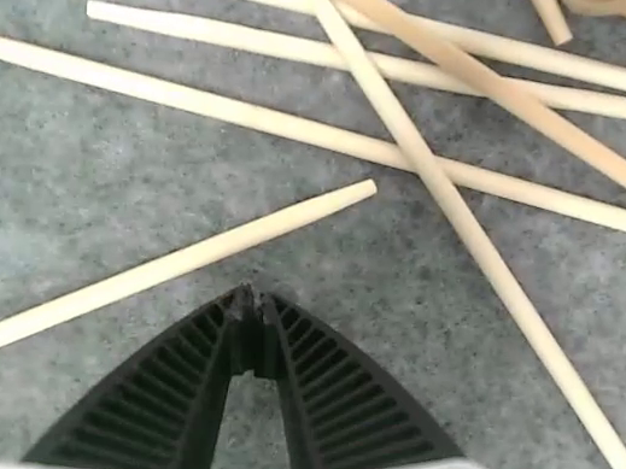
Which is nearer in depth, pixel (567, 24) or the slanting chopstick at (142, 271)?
the slanting chopstick at (142, 271)

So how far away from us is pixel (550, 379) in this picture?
about 5.9 inches

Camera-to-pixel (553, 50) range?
about 6.0 inches

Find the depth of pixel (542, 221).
about 6.0 inches

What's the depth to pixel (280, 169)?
about 5.6 inches

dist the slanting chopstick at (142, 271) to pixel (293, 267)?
about 1.5 inches

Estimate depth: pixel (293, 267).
about 5.6 inches

